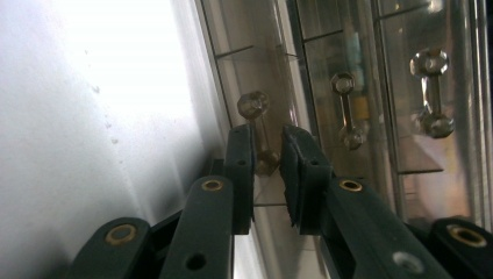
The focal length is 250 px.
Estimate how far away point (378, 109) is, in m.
0.12
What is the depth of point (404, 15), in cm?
10.4
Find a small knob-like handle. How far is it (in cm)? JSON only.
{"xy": [428, 64], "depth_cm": 10.4}
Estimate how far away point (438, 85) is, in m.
0.10
